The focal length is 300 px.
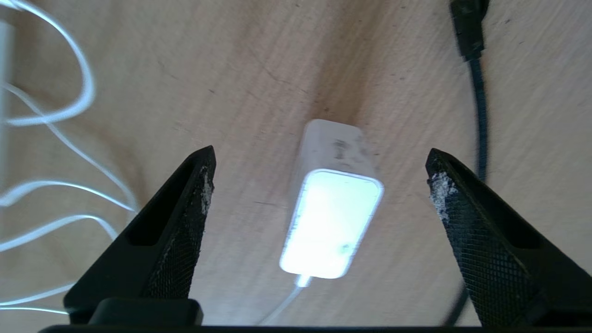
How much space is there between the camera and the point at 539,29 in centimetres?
14.5

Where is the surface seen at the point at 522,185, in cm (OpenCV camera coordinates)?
(12.7, 0.8, 16.8)

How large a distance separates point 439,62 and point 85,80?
0.174m

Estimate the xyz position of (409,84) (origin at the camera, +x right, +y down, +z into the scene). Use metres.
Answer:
(0.056, -0.043, 0.150)

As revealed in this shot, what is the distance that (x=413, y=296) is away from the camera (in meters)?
0.191

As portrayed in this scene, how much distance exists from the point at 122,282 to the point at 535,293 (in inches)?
3.51

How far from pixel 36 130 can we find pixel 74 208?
4.6cm

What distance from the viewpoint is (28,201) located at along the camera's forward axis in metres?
0.168

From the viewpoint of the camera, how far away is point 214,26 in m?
0.139

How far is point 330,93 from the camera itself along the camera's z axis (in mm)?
151

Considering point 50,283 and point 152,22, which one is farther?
point 50,283

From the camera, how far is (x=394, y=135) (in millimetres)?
158

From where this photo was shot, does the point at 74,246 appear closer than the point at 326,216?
No

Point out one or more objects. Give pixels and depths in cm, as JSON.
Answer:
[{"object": "adapter", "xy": [330, 207], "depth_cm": 10.8}]

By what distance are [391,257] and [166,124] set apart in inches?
5.87

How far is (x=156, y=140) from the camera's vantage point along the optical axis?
15.8cm

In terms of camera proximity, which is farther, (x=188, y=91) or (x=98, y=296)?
(x=188, y=91)

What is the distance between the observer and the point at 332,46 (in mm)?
144
